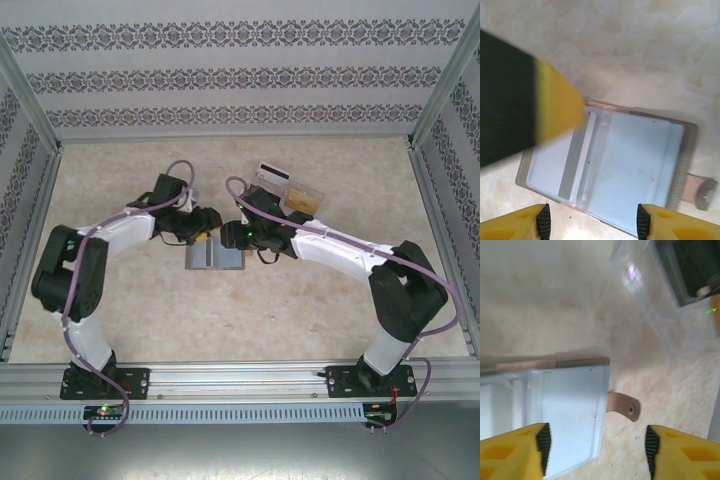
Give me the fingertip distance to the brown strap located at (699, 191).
Around 110mm
